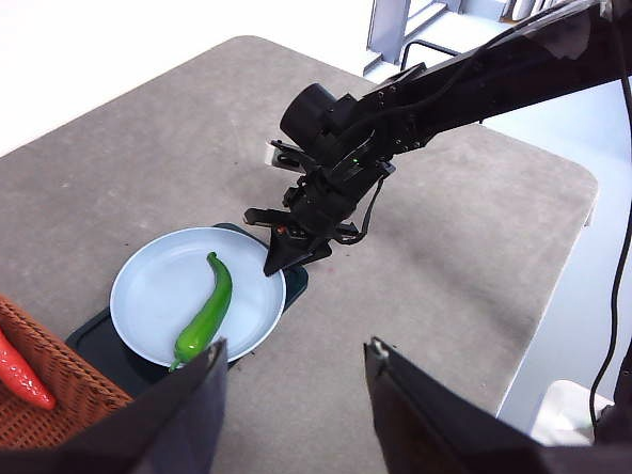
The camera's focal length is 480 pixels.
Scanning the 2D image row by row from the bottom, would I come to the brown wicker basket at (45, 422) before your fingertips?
Yes.
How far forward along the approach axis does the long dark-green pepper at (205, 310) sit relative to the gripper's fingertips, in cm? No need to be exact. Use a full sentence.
For the fingertips to be even with the long dark-green pepper at (205, 310), the arm must advance 39 centimeters.
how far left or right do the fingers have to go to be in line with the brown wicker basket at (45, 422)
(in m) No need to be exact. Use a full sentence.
The lateral offset of the brown wicker basket at (45, 422) from the gripper fingertips is 0.25 meters to the left.
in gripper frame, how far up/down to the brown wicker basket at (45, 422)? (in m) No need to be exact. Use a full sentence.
The up/down offset of the brown wicker basket at (45, 422) from the tool axis, in the gripper's own frame, is 0.25 meters down.
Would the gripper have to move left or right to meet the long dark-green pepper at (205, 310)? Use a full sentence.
Relative to the end effector, the long dark-green pepper at (205, 310) falls on the left.
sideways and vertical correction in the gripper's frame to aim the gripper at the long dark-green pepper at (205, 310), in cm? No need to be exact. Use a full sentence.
In the end effector's frame, pointing the fingers straight at the long dark-green pepper at (205, 310) calls for a shift of 11 centimeters to the left and 18 centimeters down.
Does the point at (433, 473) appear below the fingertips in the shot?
Yes.
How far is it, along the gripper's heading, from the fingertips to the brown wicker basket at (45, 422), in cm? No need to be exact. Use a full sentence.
The axial distance from the jaws to the brown wicker basket at (45, 422) is 28 centimeters.
